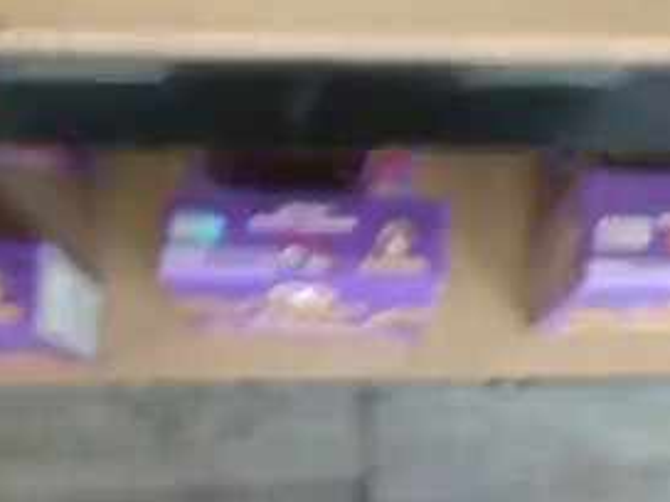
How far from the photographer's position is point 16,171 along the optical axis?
0.946 meters

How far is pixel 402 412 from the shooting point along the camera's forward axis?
38.95 inches

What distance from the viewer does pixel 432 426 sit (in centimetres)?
98.7

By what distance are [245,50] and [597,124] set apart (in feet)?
0.279

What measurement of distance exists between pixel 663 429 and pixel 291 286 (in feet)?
1.179

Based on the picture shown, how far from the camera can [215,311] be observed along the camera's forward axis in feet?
2.747

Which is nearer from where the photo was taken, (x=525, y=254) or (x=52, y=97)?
(x=52, y=97)

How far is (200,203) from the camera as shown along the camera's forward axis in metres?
0.731

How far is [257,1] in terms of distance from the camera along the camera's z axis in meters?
0.281

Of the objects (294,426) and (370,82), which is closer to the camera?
(370,82)

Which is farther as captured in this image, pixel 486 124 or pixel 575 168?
pixel 575 168

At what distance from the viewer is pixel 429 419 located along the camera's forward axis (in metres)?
0.988

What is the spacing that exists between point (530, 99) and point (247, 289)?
1.496 feet

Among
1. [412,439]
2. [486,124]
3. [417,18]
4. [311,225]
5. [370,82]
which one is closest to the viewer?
[417,18]

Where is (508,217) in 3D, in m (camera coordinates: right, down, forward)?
(0.110, -0.021, 0.938)

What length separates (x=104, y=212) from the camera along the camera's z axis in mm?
942

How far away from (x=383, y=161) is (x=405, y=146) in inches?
19.86

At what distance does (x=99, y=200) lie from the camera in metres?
0.943

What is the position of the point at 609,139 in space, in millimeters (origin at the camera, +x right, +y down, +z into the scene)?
(62, -25, 333)

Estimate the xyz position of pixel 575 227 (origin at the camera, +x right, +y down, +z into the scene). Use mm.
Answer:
(125, -12, 767)

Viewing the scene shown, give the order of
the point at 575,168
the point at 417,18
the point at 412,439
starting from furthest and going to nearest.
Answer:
the point at 412,439 > the point at 575,168 > the point at 417,18

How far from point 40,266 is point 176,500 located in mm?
296

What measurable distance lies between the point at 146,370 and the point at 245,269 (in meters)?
0.226
